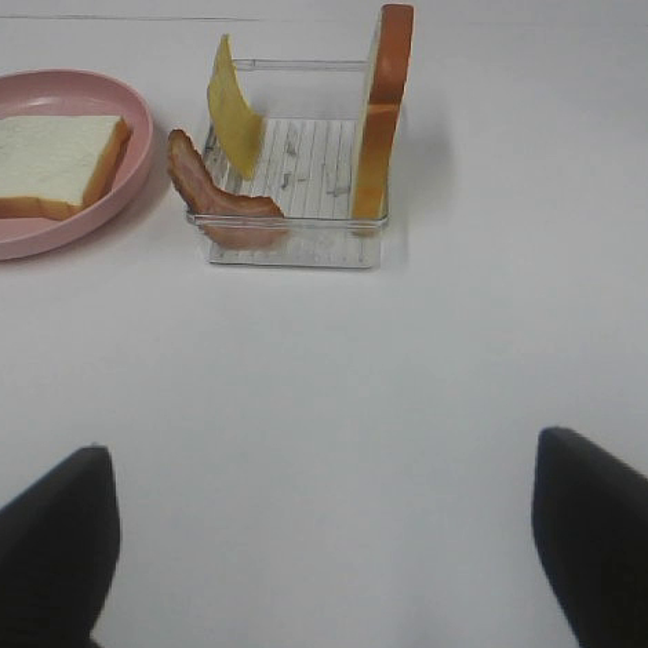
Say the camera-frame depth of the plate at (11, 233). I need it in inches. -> 19.7 inches
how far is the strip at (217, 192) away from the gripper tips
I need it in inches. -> 14.1 inches
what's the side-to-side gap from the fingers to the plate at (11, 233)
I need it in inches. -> 8.3 inches left
